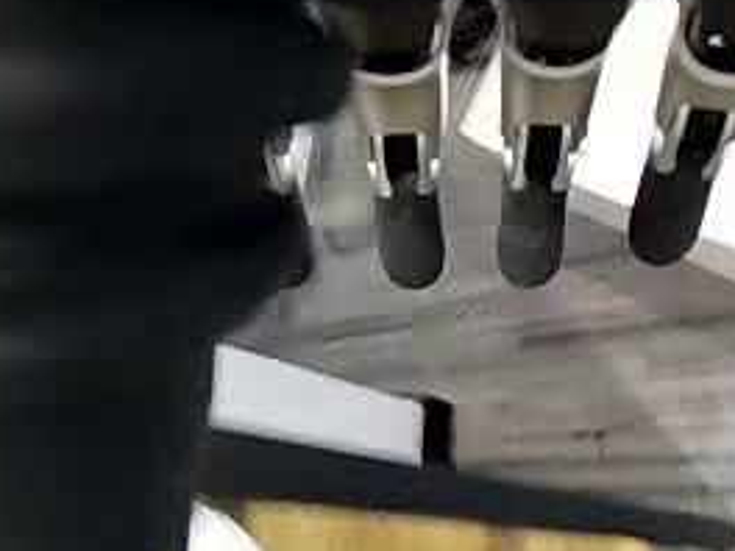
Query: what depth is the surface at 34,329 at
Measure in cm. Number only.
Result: 5.7
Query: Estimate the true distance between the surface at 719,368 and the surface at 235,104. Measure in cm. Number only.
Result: 65.9
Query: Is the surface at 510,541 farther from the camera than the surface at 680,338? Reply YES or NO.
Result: NO
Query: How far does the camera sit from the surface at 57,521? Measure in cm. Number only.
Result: 6.3
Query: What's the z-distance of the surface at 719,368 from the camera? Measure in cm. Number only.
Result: 65.5
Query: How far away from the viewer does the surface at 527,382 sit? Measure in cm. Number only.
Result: 75.1
